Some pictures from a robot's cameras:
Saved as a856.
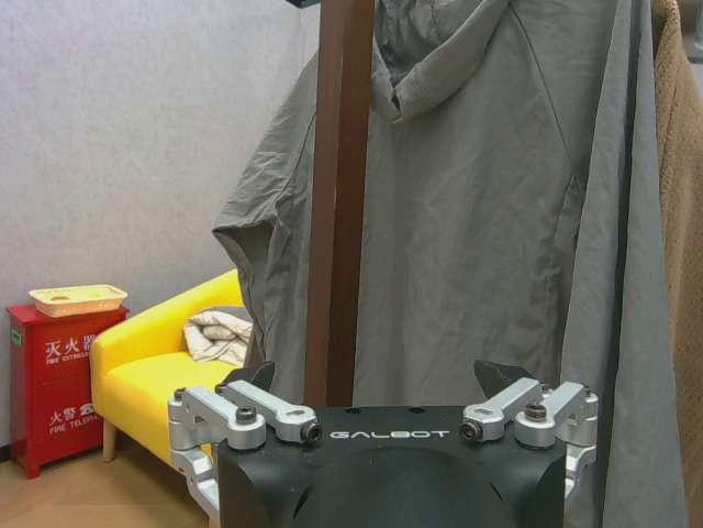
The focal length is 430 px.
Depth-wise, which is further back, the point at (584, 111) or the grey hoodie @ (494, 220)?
The grey hoodie @ (494, 220)
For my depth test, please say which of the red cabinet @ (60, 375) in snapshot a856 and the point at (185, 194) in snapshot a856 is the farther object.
The point at (185, 194) in snapshot a856
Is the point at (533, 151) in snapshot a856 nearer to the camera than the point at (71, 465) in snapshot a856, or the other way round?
The point at (533, 151) in snapshot a856
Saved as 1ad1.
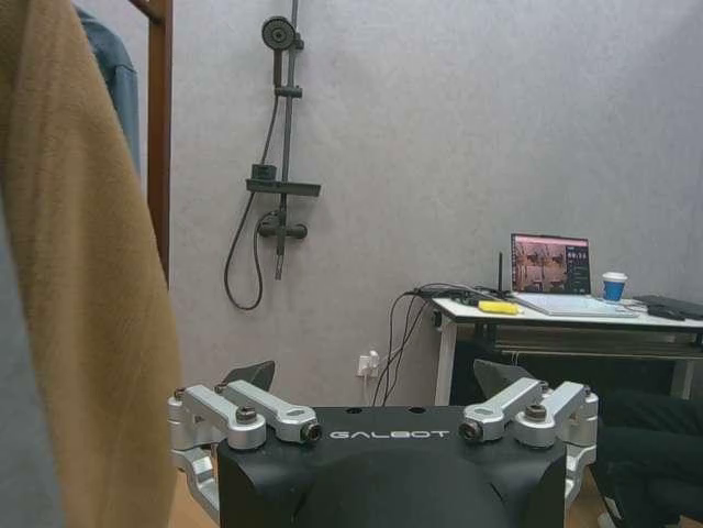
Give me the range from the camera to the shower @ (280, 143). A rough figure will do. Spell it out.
One hundred seventy centimetres
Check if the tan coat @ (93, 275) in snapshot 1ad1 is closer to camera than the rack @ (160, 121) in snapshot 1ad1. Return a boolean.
True
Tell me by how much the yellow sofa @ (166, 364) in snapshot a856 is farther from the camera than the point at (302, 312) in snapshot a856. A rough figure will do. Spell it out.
One hundred four centimetres
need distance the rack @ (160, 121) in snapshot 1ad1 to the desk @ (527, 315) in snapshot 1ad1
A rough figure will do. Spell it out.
One hundred seventeen centimetres
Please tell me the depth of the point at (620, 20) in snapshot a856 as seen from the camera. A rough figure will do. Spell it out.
Twenty-eight centimetres
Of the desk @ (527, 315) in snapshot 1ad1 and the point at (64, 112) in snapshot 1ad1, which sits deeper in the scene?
The desk @ (527, 315) in snapshot 1ad1
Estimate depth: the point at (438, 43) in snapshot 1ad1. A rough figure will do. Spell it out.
One hundred seventy-three centimetres
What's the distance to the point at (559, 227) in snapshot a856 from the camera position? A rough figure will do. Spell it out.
Thirty-three centimetres
